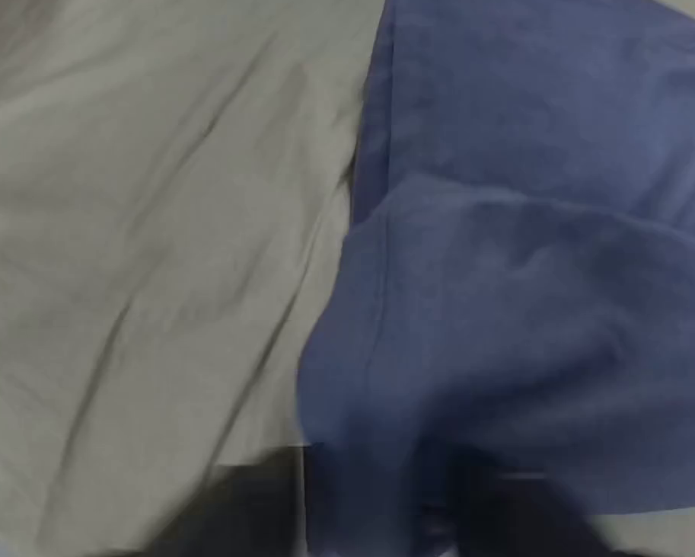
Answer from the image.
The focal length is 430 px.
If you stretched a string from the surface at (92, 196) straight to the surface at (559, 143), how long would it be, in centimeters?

22.3 cm

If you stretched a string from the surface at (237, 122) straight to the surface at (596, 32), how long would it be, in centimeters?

26.1 cm

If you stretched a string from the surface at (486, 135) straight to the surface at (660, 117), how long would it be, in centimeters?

13.0 cm

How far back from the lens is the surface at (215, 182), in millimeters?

170 mm

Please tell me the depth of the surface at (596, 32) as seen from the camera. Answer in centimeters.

24.6 cm

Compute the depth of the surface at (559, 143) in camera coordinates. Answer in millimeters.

195 mm

